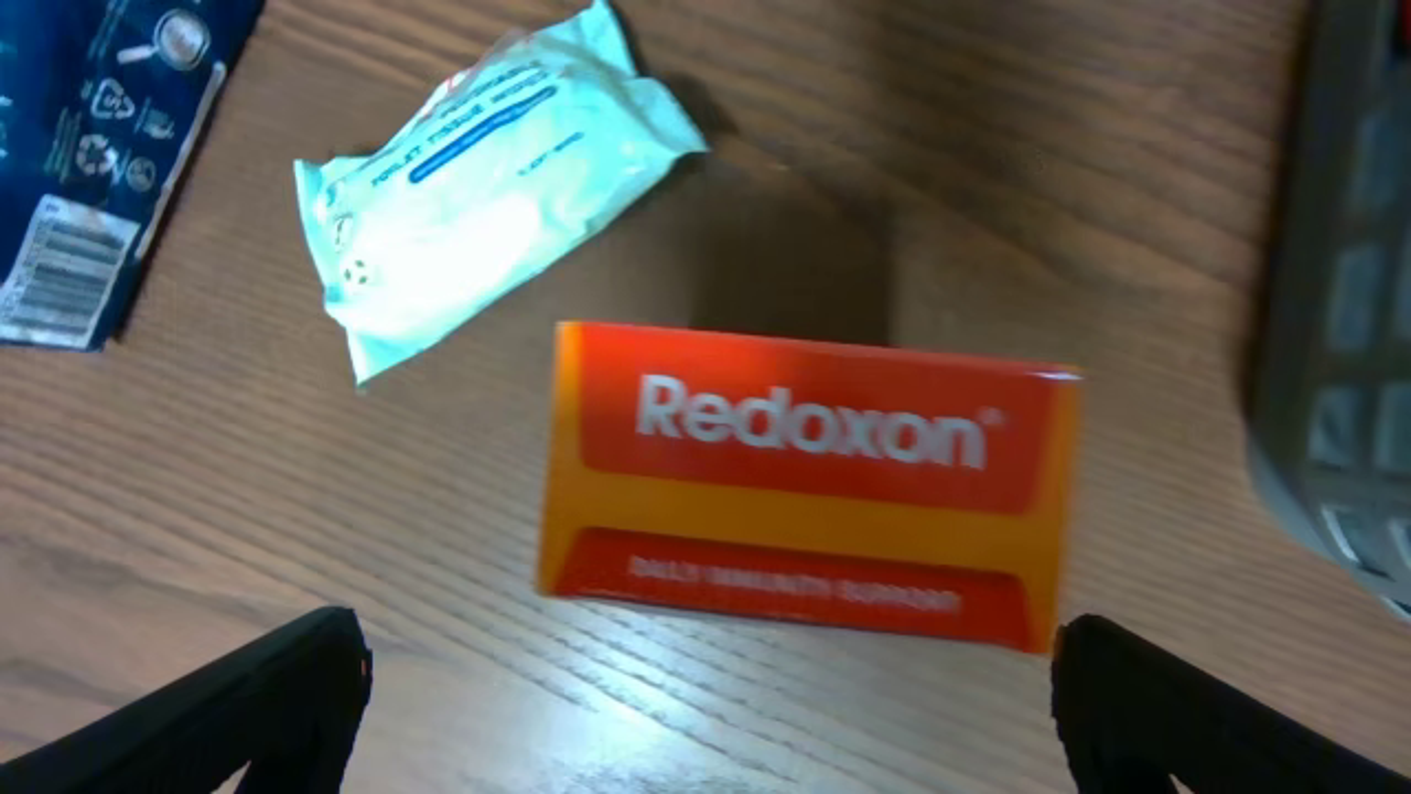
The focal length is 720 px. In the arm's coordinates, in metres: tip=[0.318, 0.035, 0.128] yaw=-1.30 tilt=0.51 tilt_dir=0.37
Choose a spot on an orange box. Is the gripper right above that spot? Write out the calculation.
Orange box: pixel (801, 481)
Spot straight below the gripper: (729, 524)
Offset right in the picture ~ 0.013 m
Offset up in the picture ~ 0.023 m
Picture right, in the arm's axes = (cos(yaw), sin(yaw)) = (cos(-1.30), sin(-1.30)) = (0.267, -0.964)
Picture up, in the arm's axes = (-sin(yaw), cos(yaw)) = (0.964, 0.267)
Move = offset right * picture right + offset up * picture up = 0.013 * (0.267, -0.964) + 0.023 * (0.964, 0.267) = (0.026, -0.006) m
Goal = tip + move = (0.318, 0.035) + (0.026, -0.006) = (0.344, 0.029) m
Distance to move = sqrt(0.026**2 + (-0.006)**2) = 0.027 m
Lined up (within 0.02 m)? 0.027 >= 0.02, so no
